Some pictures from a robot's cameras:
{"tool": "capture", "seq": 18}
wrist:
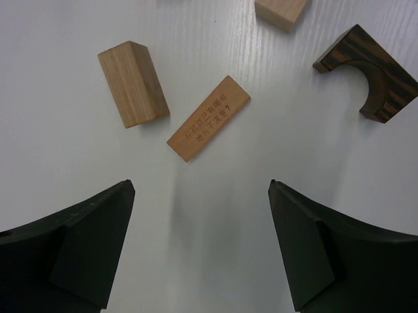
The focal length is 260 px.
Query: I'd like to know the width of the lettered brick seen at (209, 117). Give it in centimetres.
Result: 2.5 cm
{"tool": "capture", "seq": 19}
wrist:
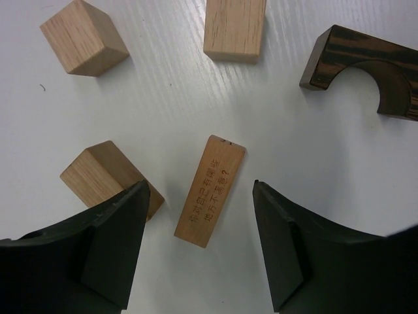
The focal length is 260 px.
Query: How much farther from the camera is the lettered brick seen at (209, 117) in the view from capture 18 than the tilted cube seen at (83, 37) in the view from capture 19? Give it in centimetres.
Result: 6.2 cm
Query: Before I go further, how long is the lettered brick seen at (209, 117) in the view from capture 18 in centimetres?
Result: 7.5 cm
